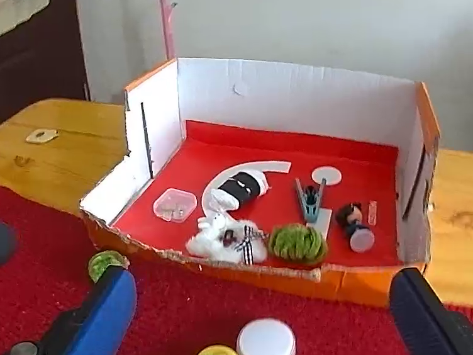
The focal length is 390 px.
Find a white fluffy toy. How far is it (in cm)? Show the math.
Position in the image: (229, 240)
Edges: (198, 231), (266, 248)
Apparent size = √((266 − 198)² + (248 − 231)²) = 70 px
Actual size ≈ 5.8 cm
Depth = focal length × actual size ÷ apparent size = 390 × 5.8 ÷ 70 = 32.3 cm
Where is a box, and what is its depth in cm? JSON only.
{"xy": [201, 120], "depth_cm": 46.6}
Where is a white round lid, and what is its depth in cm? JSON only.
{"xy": [264, 345], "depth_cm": 23.8}
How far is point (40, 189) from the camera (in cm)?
40.4
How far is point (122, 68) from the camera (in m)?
1.666
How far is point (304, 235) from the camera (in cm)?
29.9
